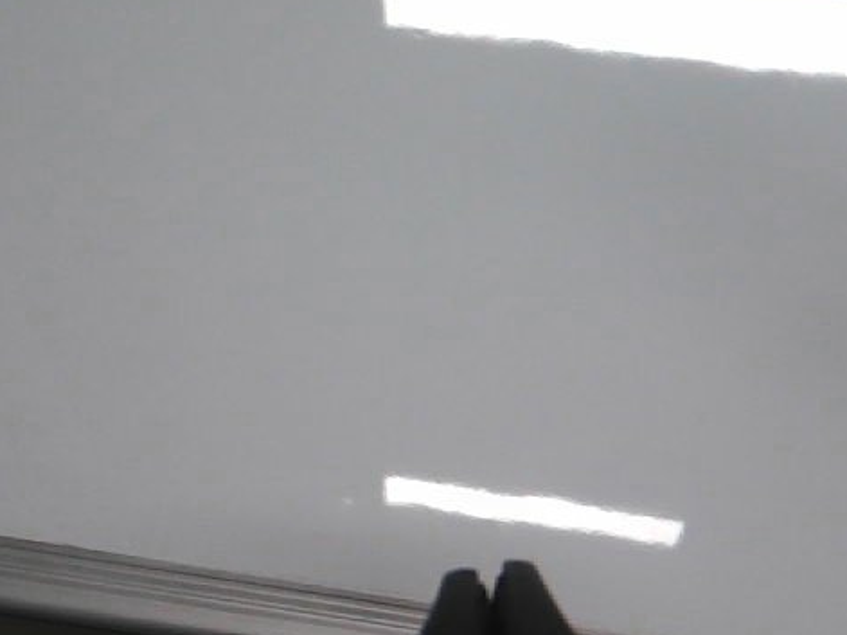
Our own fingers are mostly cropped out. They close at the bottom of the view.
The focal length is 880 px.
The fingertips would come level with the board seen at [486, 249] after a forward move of 178 mm.
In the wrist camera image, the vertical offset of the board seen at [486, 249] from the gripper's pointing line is 16 mm up.
